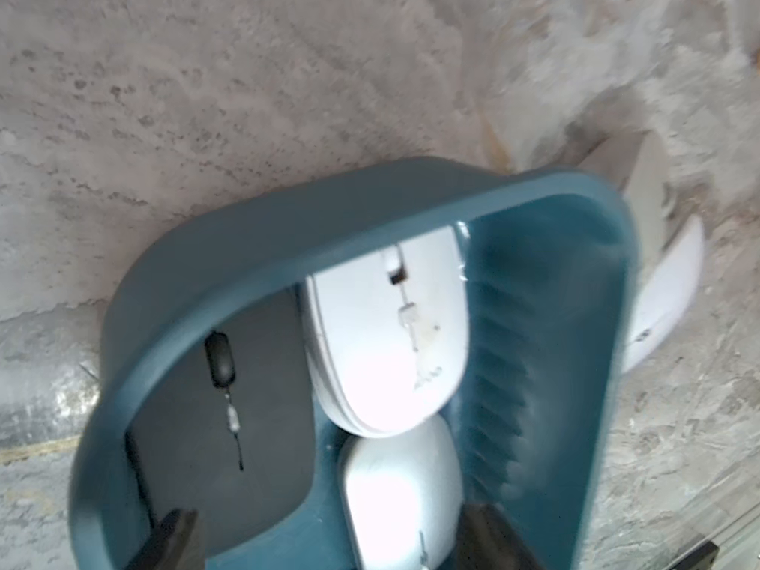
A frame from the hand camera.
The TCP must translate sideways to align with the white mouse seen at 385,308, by 18 mm right.
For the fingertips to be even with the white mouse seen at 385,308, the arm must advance 74 mm.
